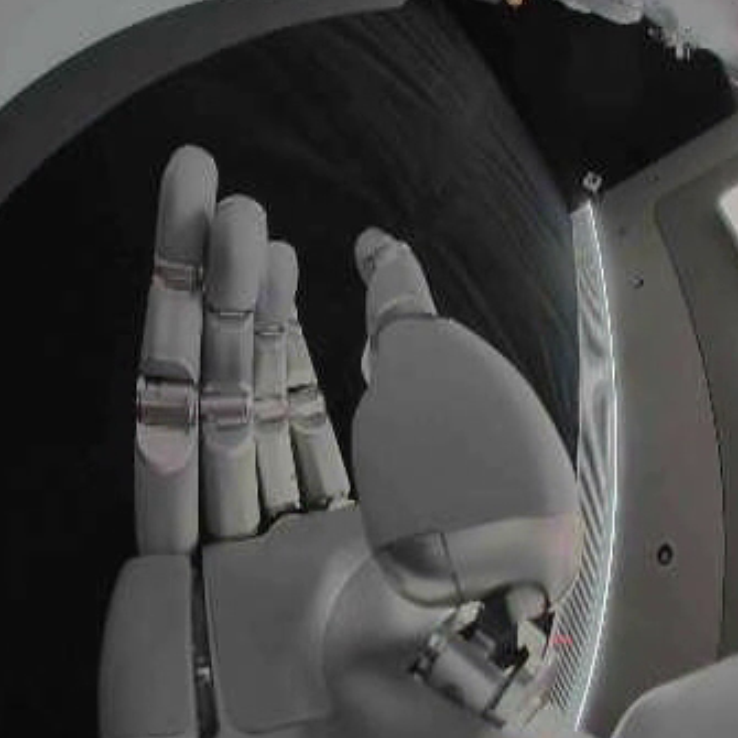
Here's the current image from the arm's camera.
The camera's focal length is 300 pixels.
**Question:** Guess how far the point at (567,199) is from the lens. Roughly is fine. Reply in plain English.
**Answer:** I'd estimate 2.1 m.

**Question:** How far is the point at (360,133) from me, looking through this camera? Roughly is fine. Reply in plain English.
**Answer:** About 0.8 m.

**Question:** Find the depth of the point at (527,302). Roughly is fine. Reply in plain English.
**Answer:** 1.2 m from the camera.

**Question:** Can you estimate how far the point at (540,219) is from the point at (360,133)? Roughly is fine. Reply in plain English.
**Answer:** Looks like 1.3 m.

